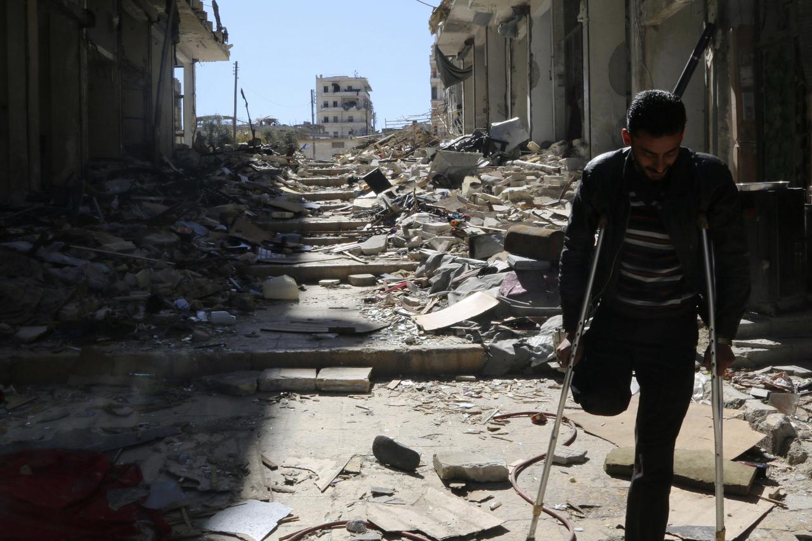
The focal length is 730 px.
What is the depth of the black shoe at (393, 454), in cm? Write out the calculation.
Edge pixels: (372, 444), (418, 467)
Actual size across the line of sight ≈ 29.4 cm
Size in the image = sqrt((418 - 372)^2 + (467 - 444)^2) = 51 px
Distance from the camera = focal length * actual size / size in the image = 730 * 29.4 / 51 = 420.8 cm
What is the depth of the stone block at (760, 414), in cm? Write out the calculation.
Edge pixels: (752, 428), (775, 408)
Actual size across the line of sight ≈ 19.2 cm
Size in the image = sqrt((775 - 752)^2 + (428 - 408)^2) = 30 px
Distance from the camera = focal length * actual size / size in the image = 730 * 19.2 / 30 = 467.2 cm
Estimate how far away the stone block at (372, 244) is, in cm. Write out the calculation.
Edge pixels: (360, 244), (387, 244)
Actual size across the line of sight ≈ 39.4 cm
Size in the image = 387 - 360 = 27 px
Distance from the camera = focal length * actual size / size in the image = 730 * 39.4 / 27 = 1065.3 cm
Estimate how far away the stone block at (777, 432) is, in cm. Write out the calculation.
Edge pixels: (777, 413), (777, 455)
Actual size across the line of sight ≈ 25.0 cm
Size in the image = 455 - 413 = 42 px
Distance from the camera = focal length * actual size / size in the image = 730 * 25.0 / 42 = 434.5 cm
